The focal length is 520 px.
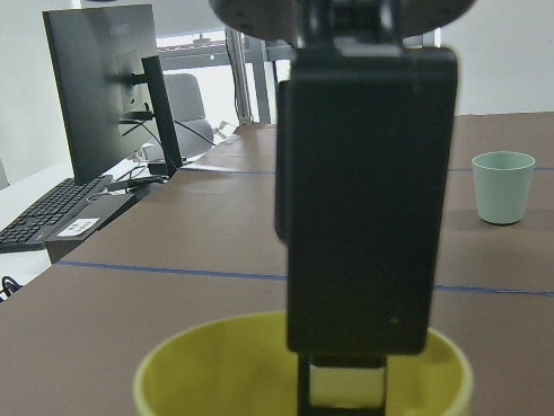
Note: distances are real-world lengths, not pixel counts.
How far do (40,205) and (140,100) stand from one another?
361 millimetres

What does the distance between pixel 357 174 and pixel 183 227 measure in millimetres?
734

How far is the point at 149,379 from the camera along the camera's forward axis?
124 millimetres

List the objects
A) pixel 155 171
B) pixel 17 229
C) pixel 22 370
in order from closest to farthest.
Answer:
1. pixel 22 370
2. pixel 17 229
3. pixel 155 171

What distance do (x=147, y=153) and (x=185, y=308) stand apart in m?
0.824

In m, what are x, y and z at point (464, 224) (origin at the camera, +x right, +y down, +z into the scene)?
(0.261, 0.024, 0.739)

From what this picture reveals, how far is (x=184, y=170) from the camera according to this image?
111.8cm

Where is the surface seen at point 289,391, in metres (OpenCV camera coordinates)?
(0.003, 0.052, 0.148)

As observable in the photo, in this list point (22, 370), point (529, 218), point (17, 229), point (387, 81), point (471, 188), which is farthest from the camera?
point (17, 229)

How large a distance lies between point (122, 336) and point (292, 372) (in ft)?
1.551

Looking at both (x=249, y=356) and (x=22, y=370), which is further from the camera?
(x=22, y=370)

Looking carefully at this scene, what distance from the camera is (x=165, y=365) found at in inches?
5.15

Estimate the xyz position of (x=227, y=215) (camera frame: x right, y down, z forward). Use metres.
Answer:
(-0.082, 0.013, 0.862)

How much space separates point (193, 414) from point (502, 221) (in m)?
0.675

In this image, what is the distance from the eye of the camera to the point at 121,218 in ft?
2.966

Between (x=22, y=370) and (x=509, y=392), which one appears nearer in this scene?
(x=509, y=392)

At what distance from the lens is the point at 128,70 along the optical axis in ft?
3.871

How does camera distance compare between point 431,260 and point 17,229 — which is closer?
point 431,260

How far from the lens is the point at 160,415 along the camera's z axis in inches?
5.05

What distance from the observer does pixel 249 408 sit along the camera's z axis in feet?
0.477

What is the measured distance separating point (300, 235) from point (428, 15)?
90 millimetres

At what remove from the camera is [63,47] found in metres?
0.923

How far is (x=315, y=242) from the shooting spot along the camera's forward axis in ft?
0.432
